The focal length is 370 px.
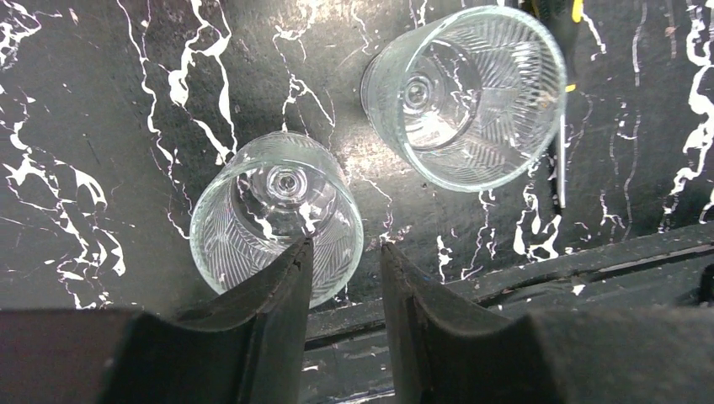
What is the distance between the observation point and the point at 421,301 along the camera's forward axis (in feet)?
0.274

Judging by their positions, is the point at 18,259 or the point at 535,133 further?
the point at 18,259

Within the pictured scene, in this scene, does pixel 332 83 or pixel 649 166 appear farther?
pixel 649 166

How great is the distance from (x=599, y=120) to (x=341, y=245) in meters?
0.229

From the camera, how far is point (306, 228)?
25.8 centimetres

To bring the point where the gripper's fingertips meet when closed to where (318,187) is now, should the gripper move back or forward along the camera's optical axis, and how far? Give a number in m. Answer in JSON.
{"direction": "forward", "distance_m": 0.100}

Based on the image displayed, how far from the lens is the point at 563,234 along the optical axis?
0.298 metres

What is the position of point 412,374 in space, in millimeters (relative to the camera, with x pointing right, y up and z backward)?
(13, -36, -77)

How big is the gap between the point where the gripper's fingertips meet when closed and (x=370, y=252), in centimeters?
13.3

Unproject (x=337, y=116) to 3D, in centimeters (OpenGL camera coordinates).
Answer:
(-0.9, 5.9, -24.1)

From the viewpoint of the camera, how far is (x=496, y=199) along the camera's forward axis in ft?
0.912

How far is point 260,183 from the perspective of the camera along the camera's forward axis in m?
0.242

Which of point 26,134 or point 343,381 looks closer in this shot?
point 26,134

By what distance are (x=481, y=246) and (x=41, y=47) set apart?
31.9 cm

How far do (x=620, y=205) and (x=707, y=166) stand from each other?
77 millimetres

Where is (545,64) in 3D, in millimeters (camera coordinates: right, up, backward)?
(75, 54, -138)

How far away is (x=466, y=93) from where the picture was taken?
9.64 inches

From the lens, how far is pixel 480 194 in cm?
27.5

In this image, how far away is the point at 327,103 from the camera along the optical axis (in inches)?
9.35

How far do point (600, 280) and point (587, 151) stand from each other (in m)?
0.128

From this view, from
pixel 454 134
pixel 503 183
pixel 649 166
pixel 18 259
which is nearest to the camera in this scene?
pixel 503 183

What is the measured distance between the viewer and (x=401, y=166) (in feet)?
0.850

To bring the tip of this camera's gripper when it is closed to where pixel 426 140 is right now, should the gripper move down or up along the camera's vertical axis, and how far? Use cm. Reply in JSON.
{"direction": "up", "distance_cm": 5.5}

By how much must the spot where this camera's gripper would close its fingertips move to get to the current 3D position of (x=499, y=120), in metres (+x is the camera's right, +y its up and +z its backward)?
(0.071, 0.057, -0.018)

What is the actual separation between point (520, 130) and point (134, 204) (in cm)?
23.7

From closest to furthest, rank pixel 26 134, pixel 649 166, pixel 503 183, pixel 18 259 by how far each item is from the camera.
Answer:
pixel 503 183 → pixel 26 134 → pixel 18 259 → pixel 649 166

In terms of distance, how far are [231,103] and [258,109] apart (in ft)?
0.055
